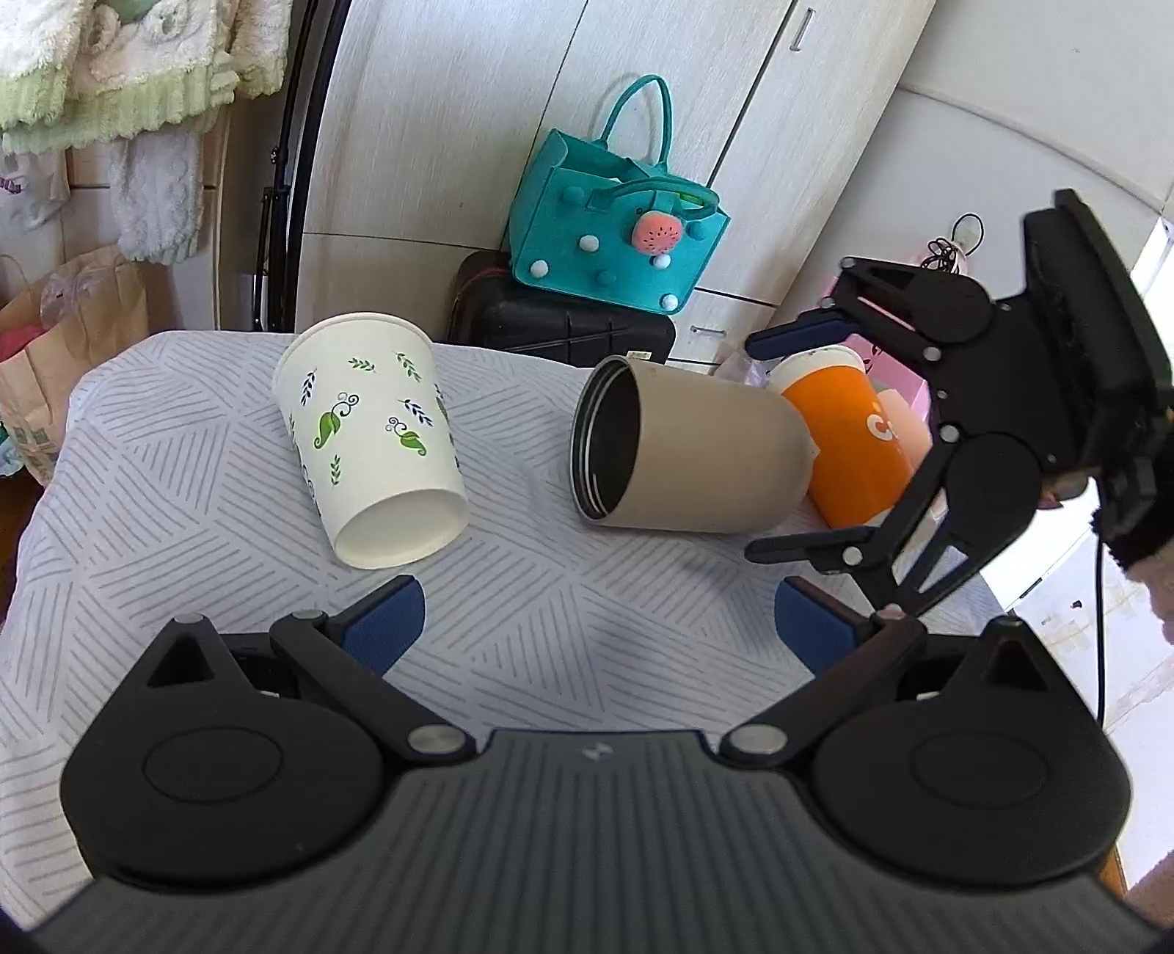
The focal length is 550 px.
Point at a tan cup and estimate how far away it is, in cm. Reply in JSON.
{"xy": [690, 448], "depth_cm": 22.1}
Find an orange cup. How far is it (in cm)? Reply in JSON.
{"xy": [852, 434], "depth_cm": 30.7}
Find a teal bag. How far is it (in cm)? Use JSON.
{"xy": [617, 221], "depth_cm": 71.4}
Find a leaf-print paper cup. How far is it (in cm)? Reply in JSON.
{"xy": [371, 434], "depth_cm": 17.1}
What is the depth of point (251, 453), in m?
0.204
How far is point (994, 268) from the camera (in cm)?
74.0
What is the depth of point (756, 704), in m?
0.209
